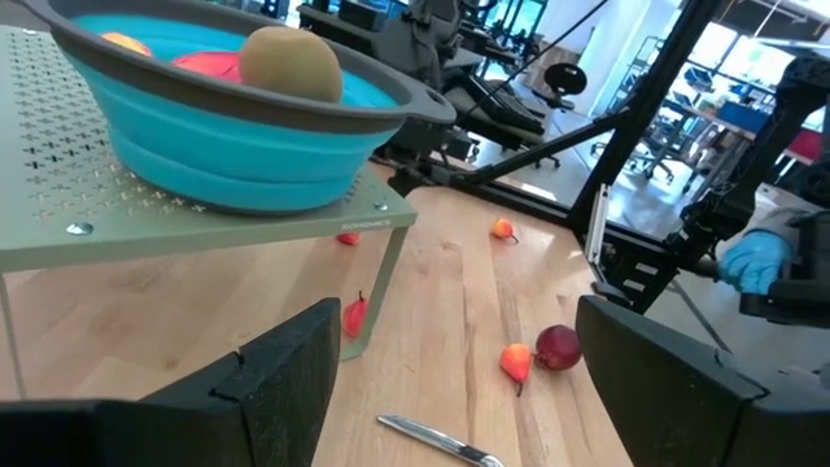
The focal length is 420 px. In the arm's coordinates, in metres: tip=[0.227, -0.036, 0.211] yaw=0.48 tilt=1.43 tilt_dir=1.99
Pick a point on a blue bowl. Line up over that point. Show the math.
Blue bowl: at (252, 149)
Where the gripper would land: below the picture
Gap right in the picture: about -0.085 m
Gap up in the picture: about 0.099 m
Picture right, in the arm's axes = (cos(yaw), sin(yaw)) = (cos(0.48), sin(0.48)) = (0.887, 0.462)
Picture up, in the arm's axes = (-sin(yaw), cos(yaw)) = (-0.462, 0.887)
Move = gap right * picture right + gap up * picture up = -0.085 * (0.887, 0.462) + 0.099 * (-0.462, 0.887) = (-0.121, 0.049) m
New position = tip + move = (0.227, -0.036) + (-0.121, 0.049) = (0.106, 0.013) m
Length of the move = sqrt((-0.121)^2 + 0.049^2) = 0.131 m
Lined up to begin with (within 0.02 m)? 0.131 >= 0.02, so no
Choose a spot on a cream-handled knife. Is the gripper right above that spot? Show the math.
Cream-handled knife: at (428, 435)
Where the gripper would land: below the picture
Gap right in the picture: about 0.075 m
Gap up in the picture: about 0.126 m
Picture right, in the arm's axes = (cos(yaw), sin(yaw)) = (cos(0.48), sin(0.48)) = (0.887, 0.462)
Picture up, in the arm's axes = (-sin(yaw), cos(yaw)) = (-0.462, 0.887)
Move = gap right * picture right + gap up * picture up = 0.075 * (0.887, 0.462) + 0.126 * (-0.462, 0.887) = (0.008, 0.146) m
New position = tip + move = (0.227, -0.036) + (0.008, 0.146) = (0.235, 0.110) m
Length of the move = sqrt(0.008^2 + 0.146^2) = 0.146 m
Lined up (within 0.02 m)? 0.146 >= 0.02, so no
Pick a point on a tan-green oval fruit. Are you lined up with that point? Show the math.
Tan-green oval fruit: at (289, 65)
Where the gripper would land: below the picture
Gap right in the picture: about -0.086 m
Gap up in the picture: about 0.141 m
Picture right, in the arm's axes = (cos(yaw), sin(yaw)) = (cos(0.48), sin(0.48)) = (0.887, 0.462)
Picture up, in the arm's axes = (-sin(yaw), cos(yaw)) = (-0.462, 0.887)
Move = gap right * picture right + gap up * picture up = -0.086 * (0.887, 0.462) + 0.141 * (-0.462, 0.887) = (-0.141, 0.085) m
New position = tip + move = (0.227, -0.036) + (-0.141, 0.085) = (0.086, 0.049) m
Length of the move = sqrt((-0.141)^2 + 0.085^2) = 0.165 m
Lined up (within 0.02 m)? 0.165 >= 0.02, so no
